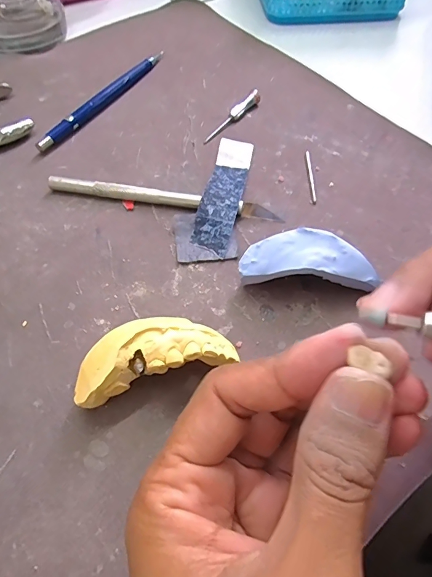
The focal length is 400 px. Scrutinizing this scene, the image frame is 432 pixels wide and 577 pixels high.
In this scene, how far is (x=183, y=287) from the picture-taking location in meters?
0.205

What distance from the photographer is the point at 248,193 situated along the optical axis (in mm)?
242

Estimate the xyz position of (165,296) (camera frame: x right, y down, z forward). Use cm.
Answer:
(-2.5, 0.4, 20.2)

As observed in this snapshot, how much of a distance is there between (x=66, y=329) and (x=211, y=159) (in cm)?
13.9

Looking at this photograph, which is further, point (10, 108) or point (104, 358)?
point (10, 108)

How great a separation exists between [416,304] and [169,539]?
90 mm

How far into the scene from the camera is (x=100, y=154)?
10.32 inches

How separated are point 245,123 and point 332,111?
0.064 m

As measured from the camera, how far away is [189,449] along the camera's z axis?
116 millimetres

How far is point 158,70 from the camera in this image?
0.313m

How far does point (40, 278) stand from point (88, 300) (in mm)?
30

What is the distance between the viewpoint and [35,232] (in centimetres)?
22.4

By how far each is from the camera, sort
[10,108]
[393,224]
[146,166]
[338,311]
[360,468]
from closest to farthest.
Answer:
[360,468]
[338,311]
[393,224]
[146,166]
[10,108]

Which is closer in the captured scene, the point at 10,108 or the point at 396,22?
the point at 10,108

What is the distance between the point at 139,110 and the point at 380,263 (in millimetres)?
198

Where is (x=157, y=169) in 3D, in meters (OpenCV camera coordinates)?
(-0.037, -0.075, 0.254)

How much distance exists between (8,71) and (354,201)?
0.916 ft

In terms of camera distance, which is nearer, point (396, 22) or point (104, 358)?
point (104, 358)

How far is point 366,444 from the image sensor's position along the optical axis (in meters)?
0.098

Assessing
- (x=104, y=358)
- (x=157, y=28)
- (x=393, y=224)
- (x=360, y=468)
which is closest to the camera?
(x=360, y=468)

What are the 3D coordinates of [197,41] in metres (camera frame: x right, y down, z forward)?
(-0.015, -0.208, 0.339)

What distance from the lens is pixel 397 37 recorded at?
0.350m

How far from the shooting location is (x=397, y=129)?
0.276 metres
